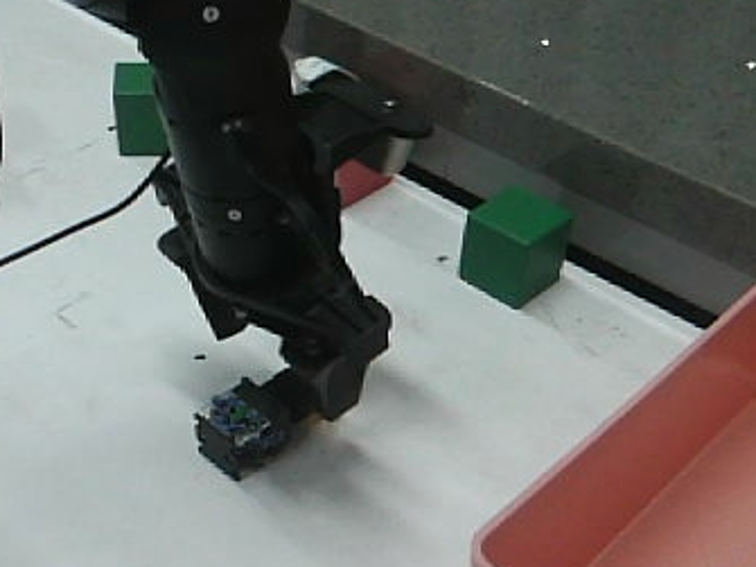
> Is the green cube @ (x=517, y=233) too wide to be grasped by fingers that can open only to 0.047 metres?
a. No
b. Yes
b
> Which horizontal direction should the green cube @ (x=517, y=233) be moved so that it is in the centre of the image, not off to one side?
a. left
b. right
a
